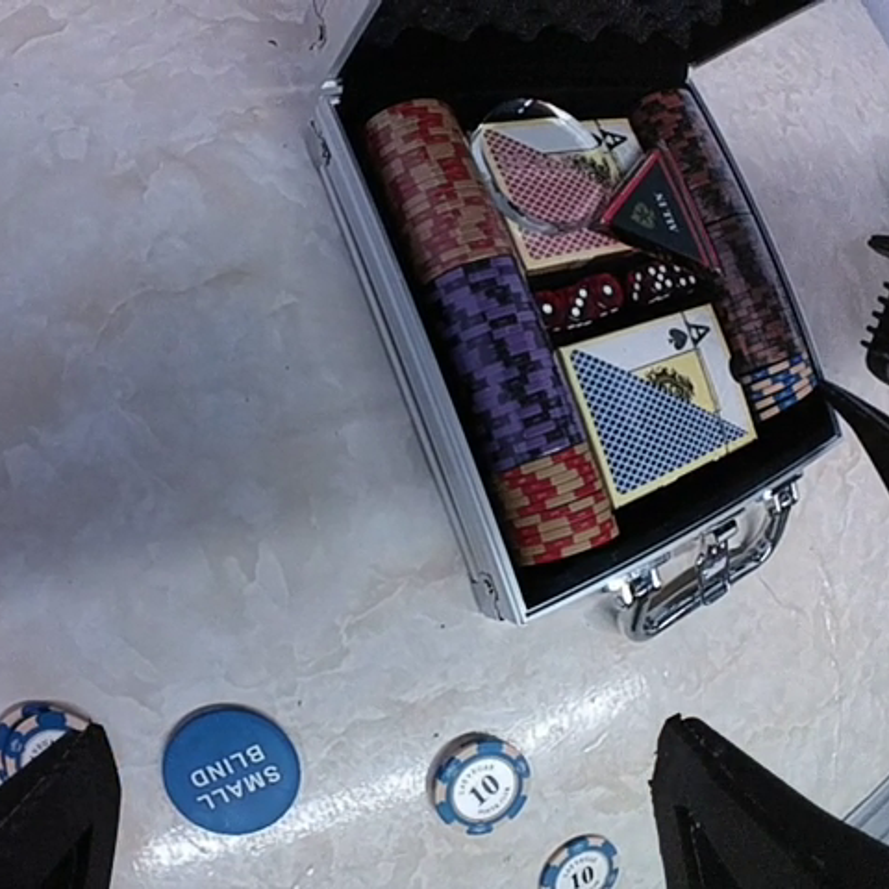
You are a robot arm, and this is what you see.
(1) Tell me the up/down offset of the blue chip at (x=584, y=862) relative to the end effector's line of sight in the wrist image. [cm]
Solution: down by 17.8
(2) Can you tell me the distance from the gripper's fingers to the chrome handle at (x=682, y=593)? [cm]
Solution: 21.2
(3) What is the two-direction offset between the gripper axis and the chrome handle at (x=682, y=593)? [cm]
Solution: right by 13.3, down by 8.4
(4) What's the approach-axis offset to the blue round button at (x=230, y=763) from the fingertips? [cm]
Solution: 7.5
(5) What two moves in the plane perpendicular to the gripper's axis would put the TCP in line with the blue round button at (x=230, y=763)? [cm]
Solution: left by 5.1, down by 10.4
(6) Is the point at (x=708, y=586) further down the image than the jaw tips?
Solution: no
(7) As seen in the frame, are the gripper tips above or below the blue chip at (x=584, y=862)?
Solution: above
